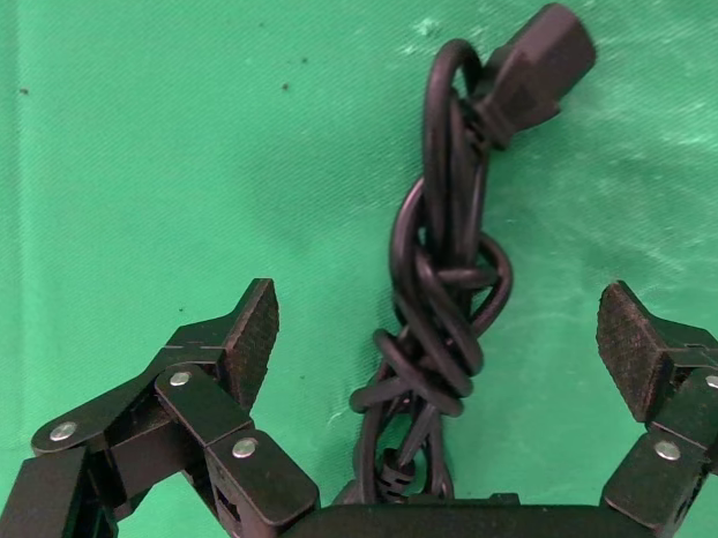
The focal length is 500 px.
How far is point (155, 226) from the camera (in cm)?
19.6
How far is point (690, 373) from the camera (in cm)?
11.3
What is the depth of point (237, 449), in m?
0.087
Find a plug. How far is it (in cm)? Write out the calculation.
Pixel: (540, 62)
Edges: (480, 123), (584, 29)
Apparent size = √((584 − 480)² + (123 − 29)²) = 140 px
Real size ≈ 3.9 cm
Depth = focal length × real size ÷ apparent size = 500 × 3.9 ÷ 140 = 13.9 cm
